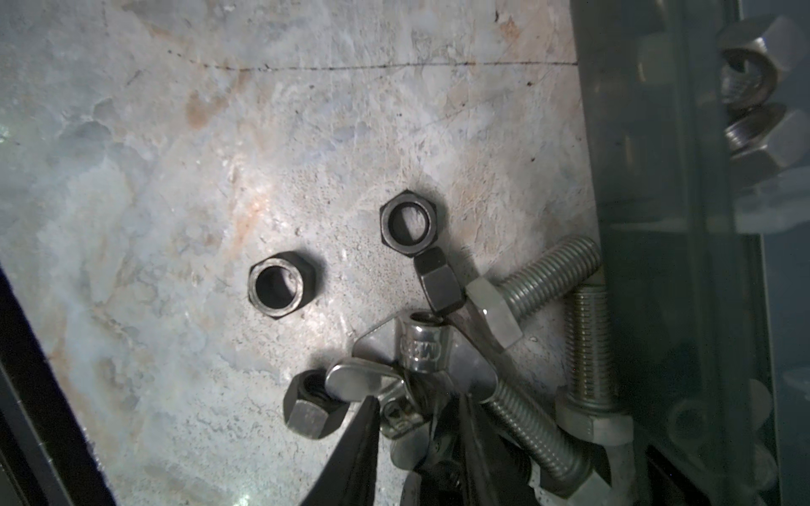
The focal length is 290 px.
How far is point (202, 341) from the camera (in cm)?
11.5
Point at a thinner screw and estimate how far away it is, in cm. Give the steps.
Location: (569, 262)
Edges: (540, 258), (564, 293)
Size in pixels = sqrt((564 - 540)**2 + (293 - 258)**2) = 42 px
True size ~ 1.4 cm
Distance = focal length * true size / size in pixels = 290 * 1.4 / 42 = 9.7 cm
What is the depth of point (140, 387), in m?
0.116
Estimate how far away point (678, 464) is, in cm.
8.6
